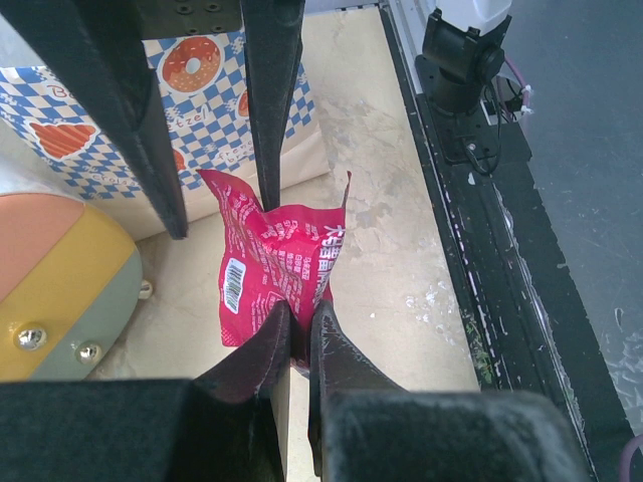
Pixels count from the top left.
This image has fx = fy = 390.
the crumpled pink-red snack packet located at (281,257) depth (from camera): 12.4 centimeters.
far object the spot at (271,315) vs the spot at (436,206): The spot at (436,206).
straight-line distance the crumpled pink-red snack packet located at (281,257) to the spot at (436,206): 40.7 centimeters.
